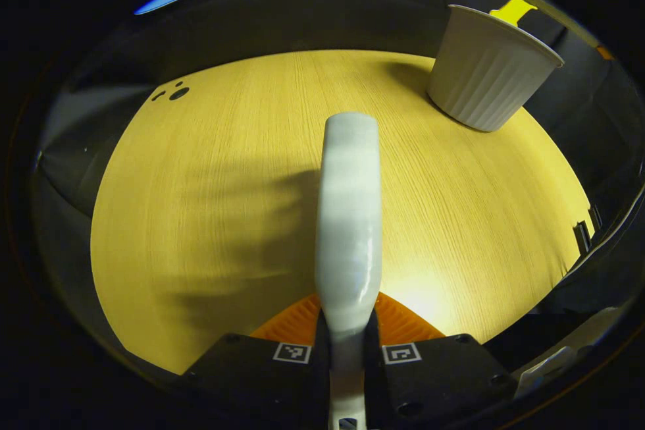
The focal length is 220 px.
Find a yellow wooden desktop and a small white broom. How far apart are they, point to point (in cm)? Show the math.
Yellow wooden desktop: pixel (206, 205), depth: about 19.8 cm
Small white broom: pixel (349, 213), depth: about 10.6 cm
Offset across the image: about 15.0 cm
Depth offset = 19.8 - 10.6 = 9.2 cm
Distance = sqrt(offset across the image^2 + depth offset^2) = sqrt(15.0^2 + 9.2^2) = 17.6 cm
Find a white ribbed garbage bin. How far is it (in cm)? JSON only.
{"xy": [489, 69], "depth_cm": 18.5}
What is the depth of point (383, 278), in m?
0.182
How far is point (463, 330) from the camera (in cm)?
15.9
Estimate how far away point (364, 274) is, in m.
0.097
